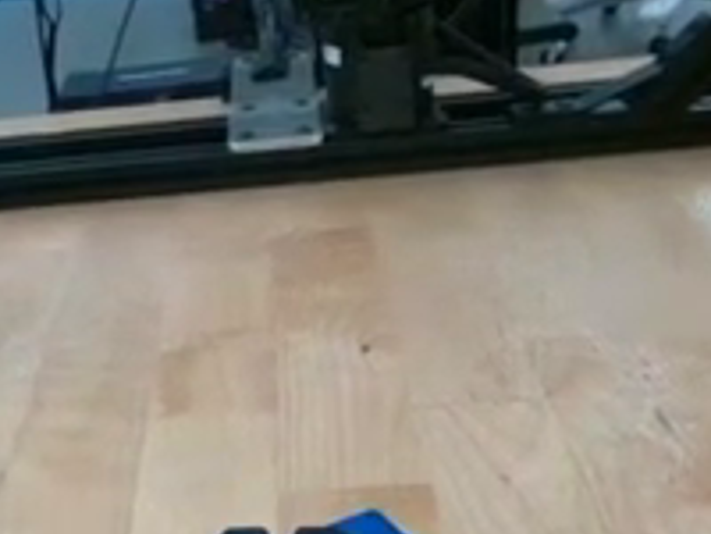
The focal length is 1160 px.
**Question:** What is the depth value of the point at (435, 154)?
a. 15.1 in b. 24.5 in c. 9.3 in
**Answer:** b.

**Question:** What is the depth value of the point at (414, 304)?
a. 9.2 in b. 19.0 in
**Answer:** b.

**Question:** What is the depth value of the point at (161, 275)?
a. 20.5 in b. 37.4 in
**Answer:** a.

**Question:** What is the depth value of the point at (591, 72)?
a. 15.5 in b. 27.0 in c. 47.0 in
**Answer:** b.

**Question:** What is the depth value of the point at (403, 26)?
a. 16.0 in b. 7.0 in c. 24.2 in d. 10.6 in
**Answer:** c.

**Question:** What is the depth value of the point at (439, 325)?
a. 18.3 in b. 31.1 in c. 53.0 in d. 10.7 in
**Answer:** a.

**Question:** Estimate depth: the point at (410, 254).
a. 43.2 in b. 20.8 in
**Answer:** b.

